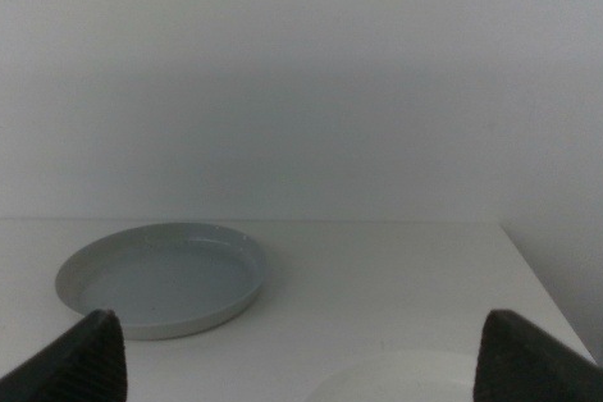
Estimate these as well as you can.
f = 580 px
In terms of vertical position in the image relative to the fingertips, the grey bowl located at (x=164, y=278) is further up.
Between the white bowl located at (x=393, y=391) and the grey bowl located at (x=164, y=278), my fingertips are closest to the white bowl.
